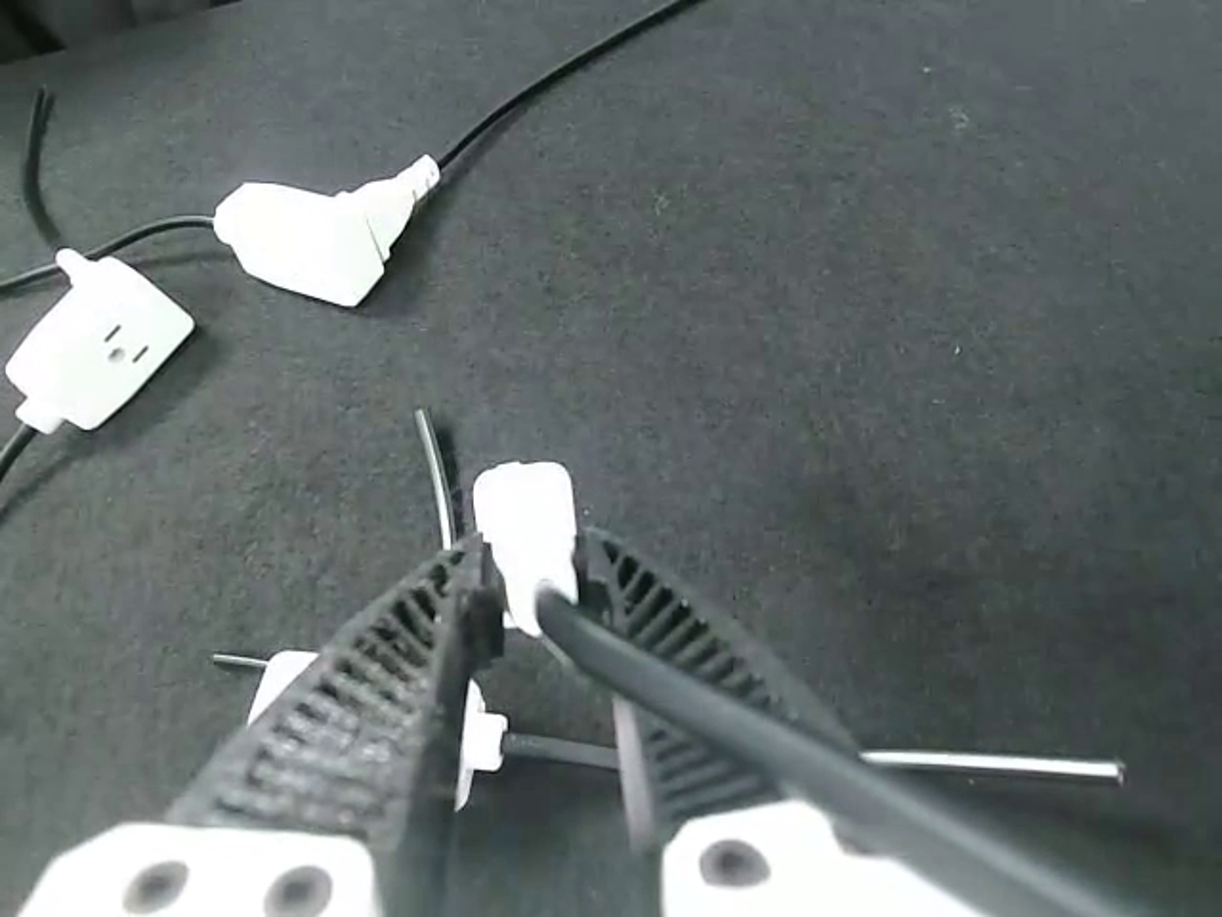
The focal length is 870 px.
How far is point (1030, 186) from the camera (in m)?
0.255
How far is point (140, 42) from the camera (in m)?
0.383
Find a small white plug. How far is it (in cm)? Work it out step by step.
Location: (319, 247)
Edge pixels: (325, 195), (342, 304)
Apparent size = √((342 − 325)² + (304 − 195)²) = 110 px
Physical size ≈ 3.4 cm
Depth = focal length × physical size ÷ apparent size = 870 × 3.4 ÷ 110 = 26.9 cm
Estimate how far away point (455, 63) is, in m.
0.333
